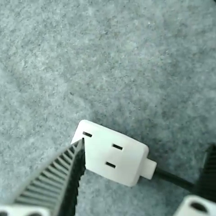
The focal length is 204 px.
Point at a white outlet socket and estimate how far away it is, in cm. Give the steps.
Position in the image: (112, 154)
Endpoints: (73, 139), (153, 171)
Size in the image = sqrt((153 - 73)**2 + (171 - 139)**2) = 86 px
Physical size ~ 5.7 cm
Depth = focal length * physical size / size in the image = 204 * 5.7 / 86 = 13.5 cm
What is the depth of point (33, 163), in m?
0.163
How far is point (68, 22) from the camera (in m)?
0.184
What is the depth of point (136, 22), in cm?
16.7
